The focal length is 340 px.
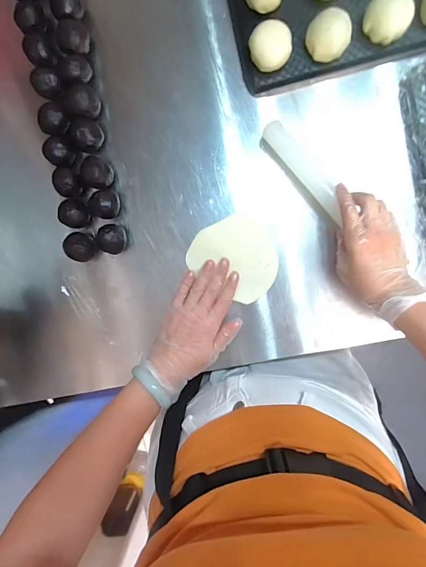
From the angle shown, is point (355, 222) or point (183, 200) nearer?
point (355, 222)

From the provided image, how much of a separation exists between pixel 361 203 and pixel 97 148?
34.4 cm

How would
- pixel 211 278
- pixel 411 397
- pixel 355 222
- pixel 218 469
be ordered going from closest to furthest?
pixel 218 469, pixel 355 222, pixel 211 278, pixel 411 397

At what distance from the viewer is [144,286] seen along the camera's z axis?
3.265ft

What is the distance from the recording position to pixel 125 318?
989 millimetres

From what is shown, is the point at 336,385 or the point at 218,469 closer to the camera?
the point at 218,469

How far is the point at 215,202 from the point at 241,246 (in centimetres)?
6.8

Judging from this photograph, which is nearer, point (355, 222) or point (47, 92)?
point (355, 222)

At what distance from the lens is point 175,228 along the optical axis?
0.466m

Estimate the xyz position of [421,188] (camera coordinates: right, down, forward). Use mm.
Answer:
(261, -118, 427)

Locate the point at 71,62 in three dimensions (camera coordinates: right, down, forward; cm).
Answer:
(-17.4, -27.2, 42.0)

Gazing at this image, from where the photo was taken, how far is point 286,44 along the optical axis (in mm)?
402

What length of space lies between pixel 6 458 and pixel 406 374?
0.718 metres

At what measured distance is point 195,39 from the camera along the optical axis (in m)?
0.447

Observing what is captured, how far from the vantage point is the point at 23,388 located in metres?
0.734

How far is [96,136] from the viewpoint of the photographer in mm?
440

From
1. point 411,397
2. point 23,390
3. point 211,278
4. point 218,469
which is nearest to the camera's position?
point 218,469

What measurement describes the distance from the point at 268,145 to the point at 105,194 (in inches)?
8.54

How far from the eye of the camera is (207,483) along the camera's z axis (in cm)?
32.1

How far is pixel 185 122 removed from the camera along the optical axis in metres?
0.454

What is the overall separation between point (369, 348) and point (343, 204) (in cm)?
35.1

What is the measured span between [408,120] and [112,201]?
384 millimetres

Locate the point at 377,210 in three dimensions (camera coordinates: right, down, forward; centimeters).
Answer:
(18.3, -8.1, 37.8)
